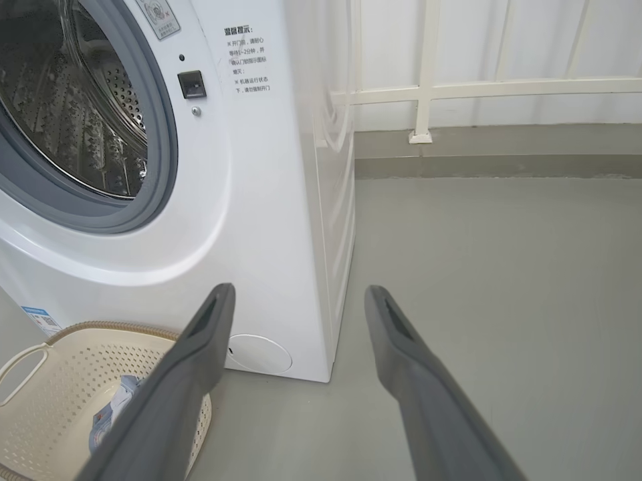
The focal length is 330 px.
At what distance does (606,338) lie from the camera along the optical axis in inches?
22.04

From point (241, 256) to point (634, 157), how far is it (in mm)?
1092

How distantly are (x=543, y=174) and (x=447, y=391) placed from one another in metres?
1.123

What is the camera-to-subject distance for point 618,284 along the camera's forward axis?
0.648 meters

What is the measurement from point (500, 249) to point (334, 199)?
48.9 cm

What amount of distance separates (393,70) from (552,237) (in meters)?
0.630

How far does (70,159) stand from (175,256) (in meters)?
0.253

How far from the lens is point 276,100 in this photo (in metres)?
0.258

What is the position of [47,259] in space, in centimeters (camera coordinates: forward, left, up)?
(44.7, 39.9, -2.8)

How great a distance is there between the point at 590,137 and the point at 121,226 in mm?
1232

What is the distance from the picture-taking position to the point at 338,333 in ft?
1.867

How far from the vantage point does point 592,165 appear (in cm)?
95.3

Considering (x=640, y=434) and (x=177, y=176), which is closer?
(x=177, y=176)

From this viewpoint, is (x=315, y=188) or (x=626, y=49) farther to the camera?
(x=626, y=49)

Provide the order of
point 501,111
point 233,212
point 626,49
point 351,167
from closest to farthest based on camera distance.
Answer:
1. point 233,212
2. point 351,167
3. point 626,49
4. point 501,111

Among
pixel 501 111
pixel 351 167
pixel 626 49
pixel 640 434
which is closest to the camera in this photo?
pixel 640 434

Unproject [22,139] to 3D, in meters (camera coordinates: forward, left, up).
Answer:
(0.414, 0.411, 0.140)

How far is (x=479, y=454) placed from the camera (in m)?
0.059

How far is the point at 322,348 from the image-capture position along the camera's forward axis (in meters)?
0.451

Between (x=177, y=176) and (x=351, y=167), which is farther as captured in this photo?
(x=351, y=167)

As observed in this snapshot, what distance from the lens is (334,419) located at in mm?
487

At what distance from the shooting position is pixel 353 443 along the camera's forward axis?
0.458 m

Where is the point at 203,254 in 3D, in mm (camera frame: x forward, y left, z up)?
(382, 138, -16)
